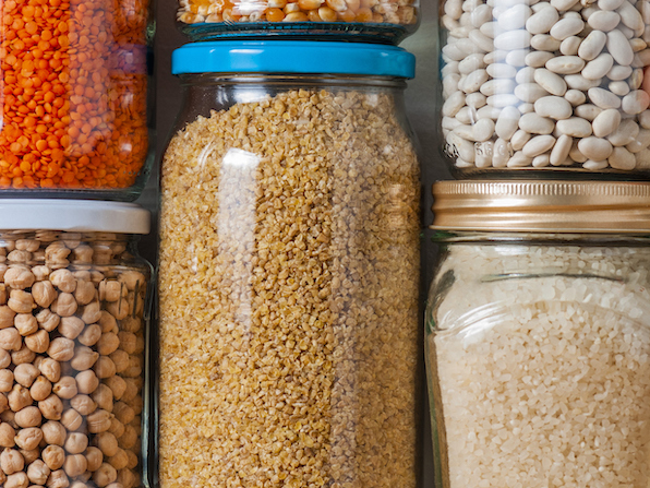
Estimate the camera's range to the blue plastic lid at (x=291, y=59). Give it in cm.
~58.9 cm
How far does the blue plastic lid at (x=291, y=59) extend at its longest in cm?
~8.6 cm
